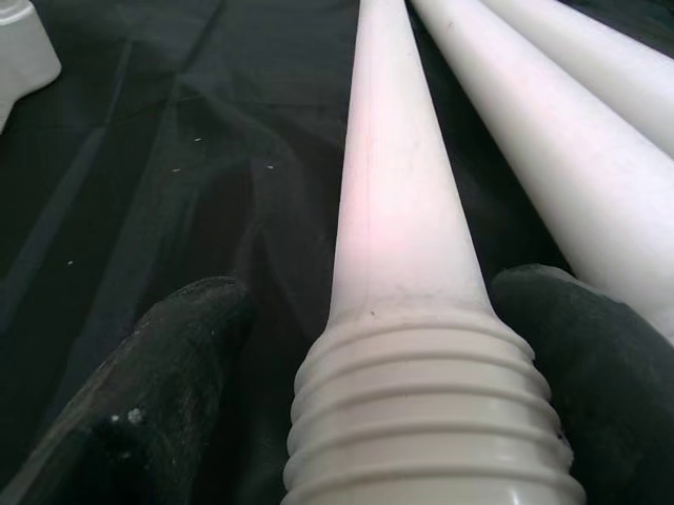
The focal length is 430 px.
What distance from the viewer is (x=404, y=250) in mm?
89

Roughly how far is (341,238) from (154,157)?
115mm

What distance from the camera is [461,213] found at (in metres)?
0.111

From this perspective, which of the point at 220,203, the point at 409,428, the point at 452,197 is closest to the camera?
the point at 409,428

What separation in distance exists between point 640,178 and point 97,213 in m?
0.173

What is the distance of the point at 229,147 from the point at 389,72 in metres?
0.074

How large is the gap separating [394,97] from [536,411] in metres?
0.109

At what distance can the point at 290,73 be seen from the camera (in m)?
0.235

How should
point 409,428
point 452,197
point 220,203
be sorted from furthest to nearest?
point 220,203 > point 452,197 > point 409,428

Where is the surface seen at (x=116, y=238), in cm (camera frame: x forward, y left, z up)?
(14.9, 7.6, 0.2)

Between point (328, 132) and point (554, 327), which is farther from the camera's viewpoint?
point (328, 132)

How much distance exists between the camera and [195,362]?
6.8cm

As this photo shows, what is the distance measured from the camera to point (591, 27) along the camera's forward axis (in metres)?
0.194

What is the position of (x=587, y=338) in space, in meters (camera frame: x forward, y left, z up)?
(0.068, -0.040, -0.015)

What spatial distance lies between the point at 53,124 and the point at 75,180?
0.177ft

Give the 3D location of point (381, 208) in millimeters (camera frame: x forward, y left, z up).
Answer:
(102, -11, 8)

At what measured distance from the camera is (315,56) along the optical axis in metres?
0.250

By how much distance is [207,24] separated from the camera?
281 millimetres

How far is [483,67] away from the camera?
0.175m

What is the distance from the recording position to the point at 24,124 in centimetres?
20.7

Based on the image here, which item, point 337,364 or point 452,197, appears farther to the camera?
point 452,197

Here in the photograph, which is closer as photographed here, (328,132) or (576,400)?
(576,400)

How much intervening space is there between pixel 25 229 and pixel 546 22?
0.242 meters
